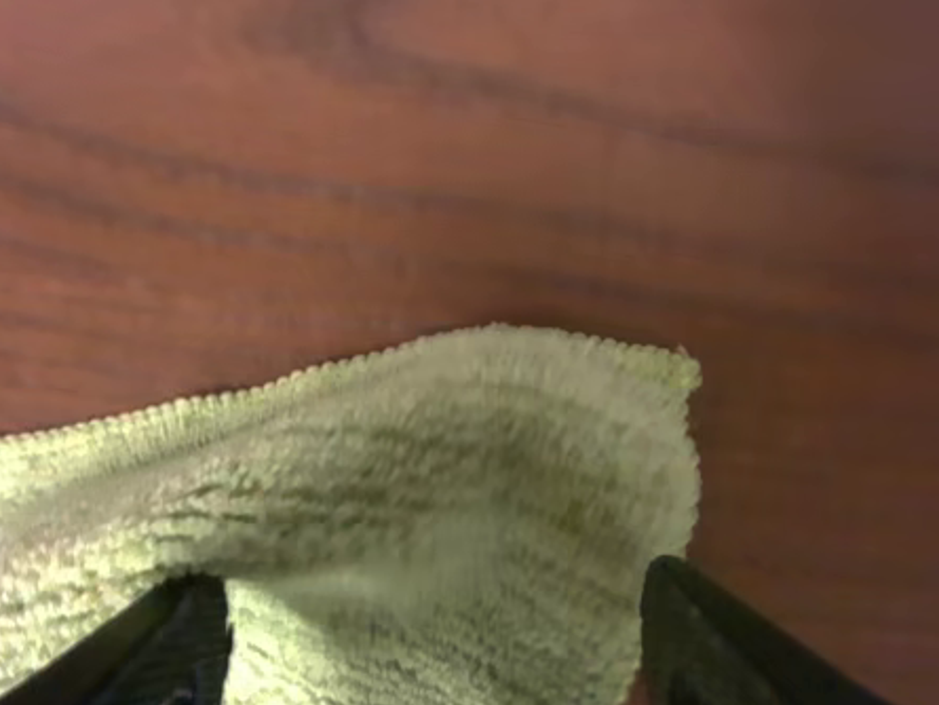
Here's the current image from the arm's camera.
wrist-cam vertical offset from the gripper's centerline to the light green cloth at pixel x=429, y=497: 0.3 cm up
jaw tips to the light green cloth at pixel x=429, y=497 forward along the approach axis: 2.3 cm
